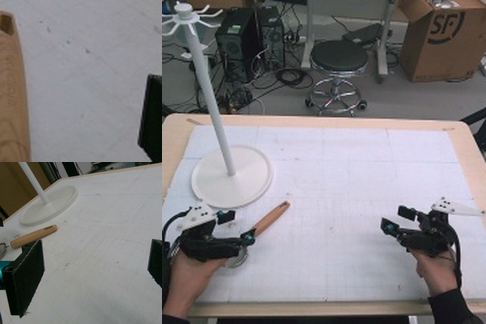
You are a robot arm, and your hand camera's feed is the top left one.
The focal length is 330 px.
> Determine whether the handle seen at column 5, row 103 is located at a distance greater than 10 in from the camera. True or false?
false
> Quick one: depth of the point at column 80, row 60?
8.9 in
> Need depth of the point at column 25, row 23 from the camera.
9.2 in
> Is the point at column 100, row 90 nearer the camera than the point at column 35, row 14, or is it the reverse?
the point at column 100, row 90
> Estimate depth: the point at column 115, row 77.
9.0 in
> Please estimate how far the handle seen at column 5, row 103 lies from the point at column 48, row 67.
2.4 in
